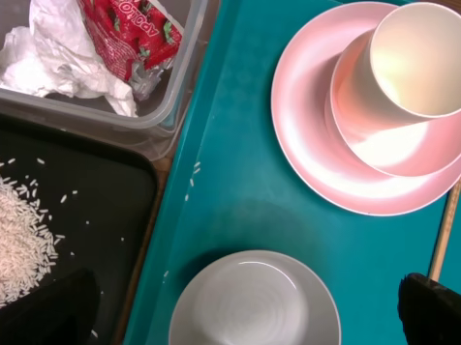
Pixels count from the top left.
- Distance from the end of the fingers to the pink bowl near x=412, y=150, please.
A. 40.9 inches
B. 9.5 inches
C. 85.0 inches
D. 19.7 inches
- B. 9.5 inches
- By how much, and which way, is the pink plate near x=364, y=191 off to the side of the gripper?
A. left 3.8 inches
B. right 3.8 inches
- B. right 3.8 inches
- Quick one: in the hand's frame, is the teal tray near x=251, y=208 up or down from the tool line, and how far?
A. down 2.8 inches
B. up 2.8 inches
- A. down 2.8 inches
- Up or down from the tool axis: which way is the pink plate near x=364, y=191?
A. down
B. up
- A. down
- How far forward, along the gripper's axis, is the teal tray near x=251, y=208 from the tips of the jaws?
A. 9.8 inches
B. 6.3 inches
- B. 6.3 inches
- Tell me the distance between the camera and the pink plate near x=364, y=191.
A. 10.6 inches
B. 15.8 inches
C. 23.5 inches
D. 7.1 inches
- A. 10.6 inches
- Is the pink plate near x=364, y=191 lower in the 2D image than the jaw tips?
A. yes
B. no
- B. no
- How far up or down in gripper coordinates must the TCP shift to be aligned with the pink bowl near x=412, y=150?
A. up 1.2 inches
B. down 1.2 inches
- B. down 1.2 inches
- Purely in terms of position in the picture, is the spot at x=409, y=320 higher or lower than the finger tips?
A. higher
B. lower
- B. lower
